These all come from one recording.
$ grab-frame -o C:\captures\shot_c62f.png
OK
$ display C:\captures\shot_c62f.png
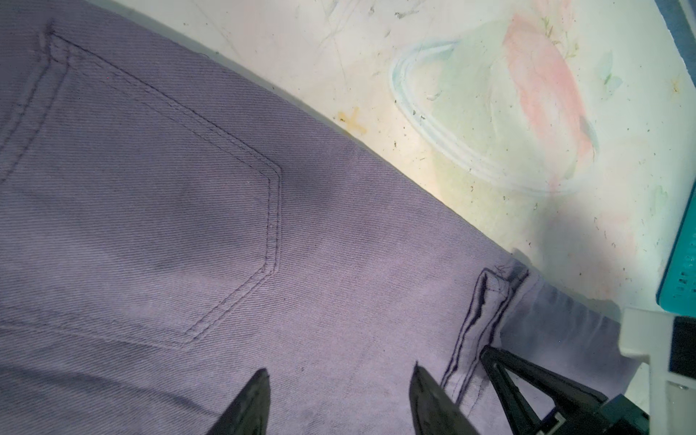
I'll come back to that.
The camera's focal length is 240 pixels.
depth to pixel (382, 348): 197 mm.
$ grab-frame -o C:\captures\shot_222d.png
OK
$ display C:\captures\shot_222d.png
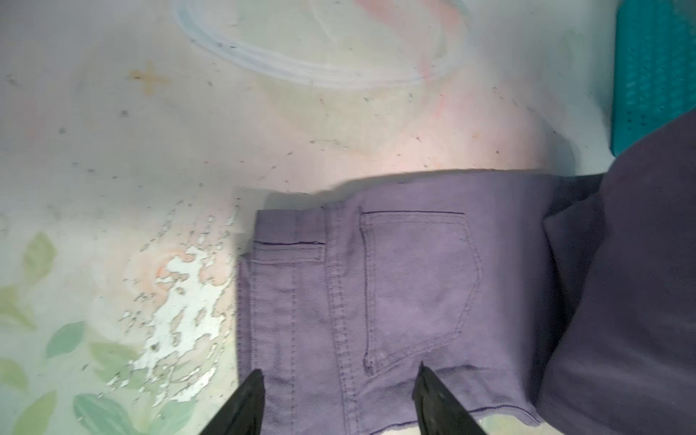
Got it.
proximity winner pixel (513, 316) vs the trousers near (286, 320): The trousers near (286, 320).
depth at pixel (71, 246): 163 mm.
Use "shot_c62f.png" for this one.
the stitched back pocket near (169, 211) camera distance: 144 mm.
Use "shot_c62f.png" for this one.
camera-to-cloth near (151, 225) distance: 141 mm.
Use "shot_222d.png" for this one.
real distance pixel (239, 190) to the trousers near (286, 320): 100 mm.
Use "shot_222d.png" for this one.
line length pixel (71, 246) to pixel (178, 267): 65 mm.
